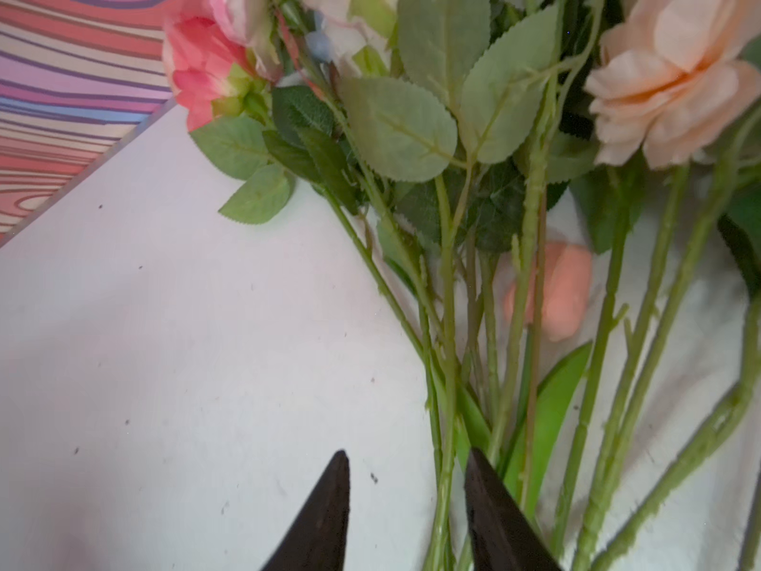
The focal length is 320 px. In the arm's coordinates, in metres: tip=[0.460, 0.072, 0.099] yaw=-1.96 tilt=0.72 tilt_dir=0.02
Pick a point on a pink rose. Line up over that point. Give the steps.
Pink rose: pixel (672, 86)
Spot straight below the gripper: (445, 416)
Offset right in the image ≈ 0.089 m
Offset up in the image ≈ 0.111 m
Image right, in the arm's axes = (cos(yaw), sin(yaw)) = (cos(-1.96), sin(-1.96)) = (-0.379, -0.925)
Image up, in the arm's axes = (-sin(yaw), cos(yaw)) = (0.925, -0.379)
Move = offset right * image right + offset up * image up = 0.089 * (-0.379, -0.925) + 0.111 * (0.925, -0.379) = (0.069, -0.124) m
Target = tip + move = (0.460, 0.072) + (0.069, -0.124) = (0.529, -0.052) m
Length of the move = sqrt(0.069^2 + (-0.124)^2) = 0.142 m
Lined up before the move (within 0.02 m)? 0.142 >= 0.02, so no
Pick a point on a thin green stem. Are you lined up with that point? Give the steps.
Thin green stem: pixel (605, 324)
Spot straight below the gripper: (445, 416)
Offset right in the image ≈ 0.075 m
Offset up in the image ≈ 0.042 m
Image right, in the arm's axes = (cos(yaw), sin(yaw)) = (cos(-1.96), sin(-1.96)) = (-0.379, -0.925)
Image up, in the arm's axes = (-sin(yaw), cos(yaw)) = (0.925, -0.379)
Move = offset right * image right + offset up * image up = 0.075 * (-0.379, -0.925) + 0.042 * (0.925, -0.379) = (0.010, -0.085) m
Target = tip + move = (0.460, 0.072) + (0.010, -0.085) = (0.470, -0.013) m
Length of the move = sqrt(0.010^2 + (-0.085)^2) = 0.086 m
Lined up (within 0.02 m)? 0.086 >= 0.02, so no
